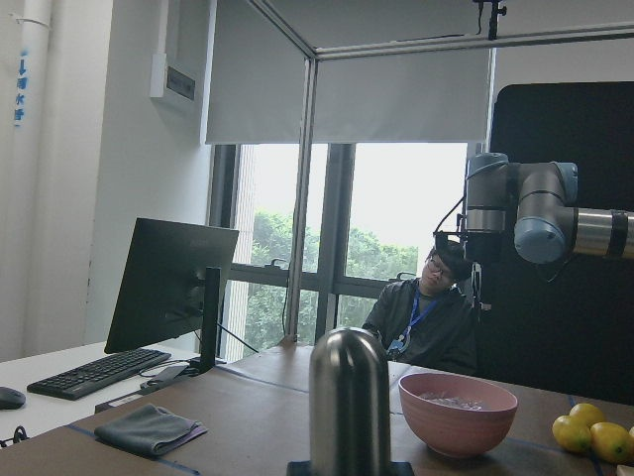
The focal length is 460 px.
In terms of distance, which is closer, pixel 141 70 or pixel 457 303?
pixel 457 303

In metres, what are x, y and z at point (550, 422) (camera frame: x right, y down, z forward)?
(0.480, 0.376, 0.948)

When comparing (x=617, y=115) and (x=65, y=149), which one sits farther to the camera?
(x=65, y=149)

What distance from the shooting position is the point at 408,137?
99.71 inches

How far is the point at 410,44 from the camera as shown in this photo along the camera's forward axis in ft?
4.34

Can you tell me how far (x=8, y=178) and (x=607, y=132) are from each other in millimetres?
2872

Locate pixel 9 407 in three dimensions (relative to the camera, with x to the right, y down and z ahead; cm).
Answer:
(-69.0, 37.3, 102.6)

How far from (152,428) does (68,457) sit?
0.12 metres

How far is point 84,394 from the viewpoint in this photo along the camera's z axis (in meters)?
1.15

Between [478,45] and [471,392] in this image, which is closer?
[471,392]

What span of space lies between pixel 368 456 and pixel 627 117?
2394 millimetres

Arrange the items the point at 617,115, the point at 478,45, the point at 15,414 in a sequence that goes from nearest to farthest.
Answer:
1. the point at 15,414
2. the point at 478,45
3. the point at 617,115

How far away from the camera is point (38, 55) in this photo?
2.30 metres

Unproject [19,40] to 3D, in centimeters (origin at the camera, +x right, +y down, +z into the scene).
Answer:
(-151.3, -101.7, 232.2)

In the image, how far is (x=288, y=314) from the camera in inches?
57.84

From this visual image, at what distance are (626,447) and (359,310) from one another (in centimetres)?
210.0

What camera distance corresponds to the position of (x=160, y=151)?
267.9 centimetres

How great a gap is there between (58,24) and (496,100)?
7.356 ft

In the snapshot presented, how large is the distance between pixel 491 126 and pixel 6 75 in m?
2.45

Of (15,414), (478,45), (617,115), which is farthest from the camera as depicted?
(617,115)

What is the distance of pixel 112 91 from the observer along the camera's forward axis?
7.581ft

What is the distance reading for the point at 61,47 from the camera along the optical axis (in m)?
2.35

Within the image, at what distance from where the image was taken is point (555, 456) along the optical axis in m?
0.79
